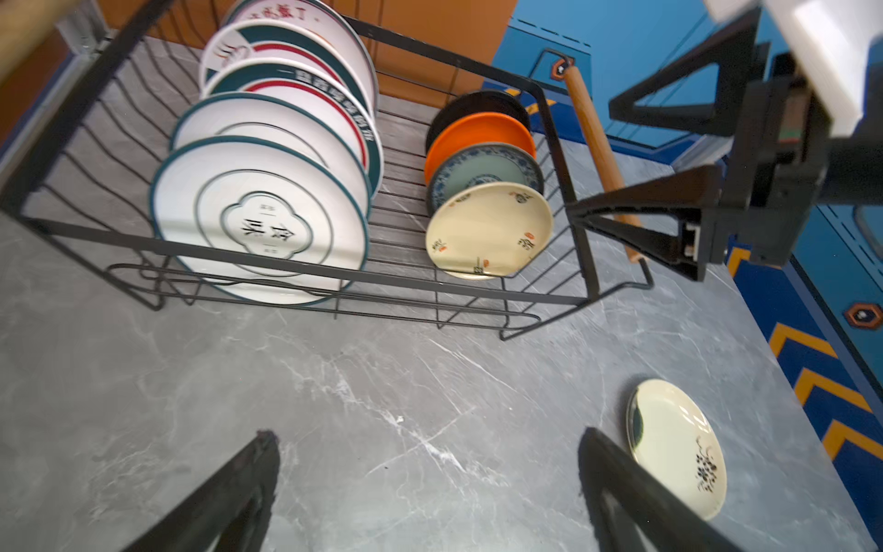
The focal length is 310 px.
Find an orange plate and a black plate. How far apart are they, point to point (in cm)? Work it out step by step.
Orange plate: at (483, 127), depth ≈ 37.7 cm
Black plate: at (485, 100), depth ≈ 38.8 cm
Gap across the image ≈ 3.7 cm
Depth gap = 38.8 − 37.7 = 1.1 cm
Straight-line distance = √(gap across the image² + depth gap²) = √(3.7² + 1.1²) = 3.9 cm
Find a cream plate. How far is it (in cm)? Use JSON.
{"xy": [673, 441], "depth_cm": 42.1}
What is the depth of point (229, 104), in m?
0.251
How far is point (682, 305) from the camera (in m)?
0.551
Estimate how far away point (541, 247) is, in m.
0.387
